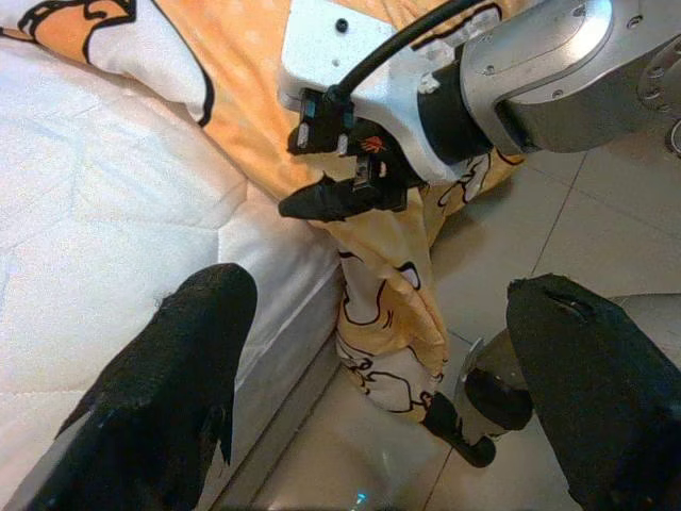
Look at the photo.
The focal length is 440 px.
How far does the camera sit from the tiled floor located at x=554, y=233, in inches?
40.3 inches from the camera.
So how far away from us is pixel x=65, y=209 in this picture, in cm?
It's roughly 27.4 centimeters from the lens.
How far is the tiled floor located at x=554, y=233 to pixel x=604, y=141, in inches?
36.7 inches
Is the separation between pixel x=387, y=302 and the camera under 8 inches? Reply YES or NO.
NO.
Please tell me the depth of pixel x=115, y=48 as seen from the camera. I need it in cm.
Its depth is about 30.7 centimeters.
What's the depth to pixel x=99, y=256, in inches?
About 10.5 inches.
